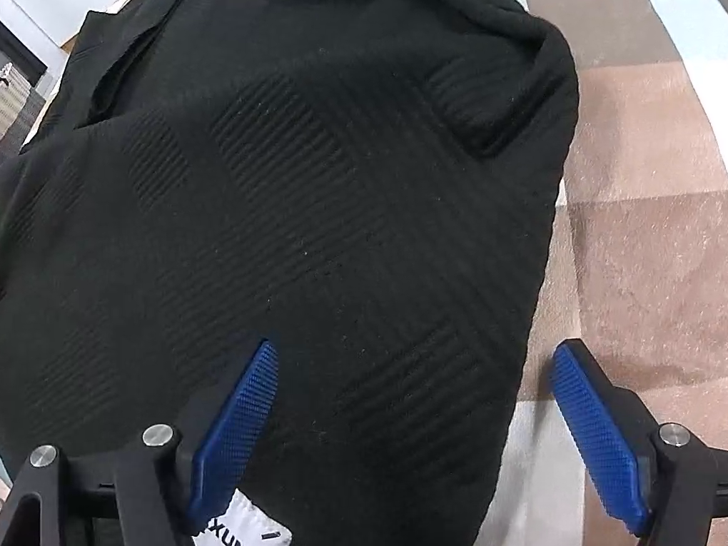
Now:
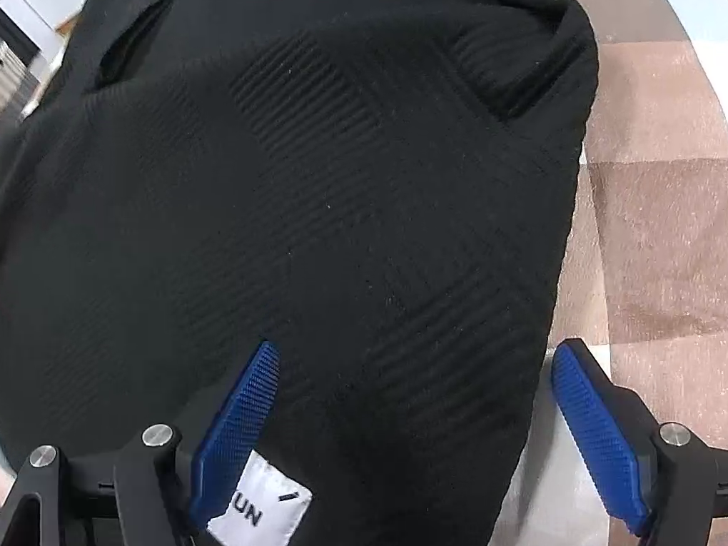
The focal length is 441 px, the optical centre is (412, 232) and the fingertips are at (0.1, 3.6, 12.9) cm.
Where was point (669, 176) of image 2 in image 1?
[655, 215]
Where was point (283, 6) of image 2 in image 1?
[268, 34]
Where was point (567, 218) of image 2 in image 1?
[540, 269]
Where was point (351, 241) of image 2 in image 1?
[327, 289]
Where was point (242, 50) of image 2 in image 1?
[222, 88]
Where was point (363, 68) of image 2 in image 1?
[338, 107]
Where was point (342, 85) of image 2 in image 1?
[318, 125]
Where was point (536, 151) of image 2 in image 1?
[509, 197]
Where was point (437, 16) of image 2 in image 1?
[414, 49]
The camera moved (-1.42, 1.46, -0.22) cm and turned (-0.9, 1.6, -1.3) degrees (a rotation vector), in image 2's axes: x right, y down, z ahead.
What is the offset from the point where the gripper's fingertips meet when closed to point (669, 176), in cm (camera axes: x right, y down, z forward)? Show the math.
Same point in image 1: (655, 215)
Lens distortion: too large to triangulate
Estimated depth: about 14.6 cm
Right of the camera: about 9.8 cm
Down from the camera: about -2.1 cm
Offset = (right, down, depth) - fingertips = (9.8, -2.1, 14.6) - (0.1, 3.6, 12.9) = (9.7, -5.7, 1.7) cm
Between the fingers? no
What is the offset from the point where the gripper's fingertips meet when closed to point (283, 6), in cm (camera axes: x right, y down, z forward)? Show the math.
Same point in image 1: (268, 34)
Lens distortion: large, but it mostly cancels out here
With the camera's turn undone = (268, 34) rotated by (0.9, -1.6, 1.3) degrees = (258, 20)
Parallax in x = 258 - 283 = -25 px
Pixels from centre = 258 - 412 = -154 px
Depth = (focal length * move right - pixels from centre * move ahead) / parallax = (441 * (-1.42) - (-154) * (-0.22)) / (-25) = (-626.22 - 33.88) / (-25) = -660.1 / (-25) = 26.4 cm
Right of the camera: about -8.8 cm
Down from the camera: about -15.5 cm
Offset = (right, down, depth) - fingertips = (-8.8, -15.5, 26.4) - (0.1, 3.6, 12.9) = (-8.9, -19.1, 13.5) cm
Between the fingers? no
